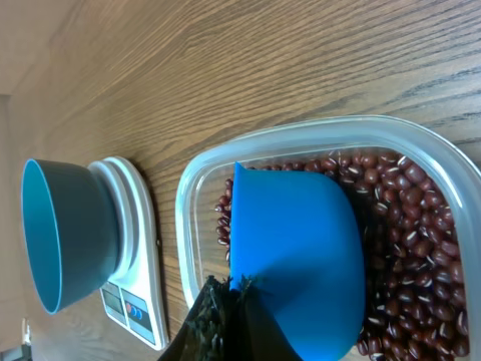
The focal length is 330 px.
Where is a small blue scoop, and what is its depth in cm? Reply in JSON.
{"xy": [296, 246], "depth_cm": 11.2}
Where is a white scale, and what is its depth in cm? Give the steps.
Location: (131, 290)
Endpoints: (116, 156), (137, 336)
Apparent size = √((137 − 116)² + (336 − 156)²) = 181 px
Physical size ≈ 21.9 cm
Depth = focal length × physical size ÷ apparent size = 330 × 21.9 ÷ 181 = 39.9 cm
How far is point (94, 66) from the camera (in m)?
0.468
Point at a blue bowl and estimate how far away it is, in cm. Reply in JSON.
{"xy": [71, 230], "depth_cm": 29.7}
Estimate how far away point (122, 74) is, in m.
0.406
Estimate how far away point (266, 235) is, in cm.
11.2
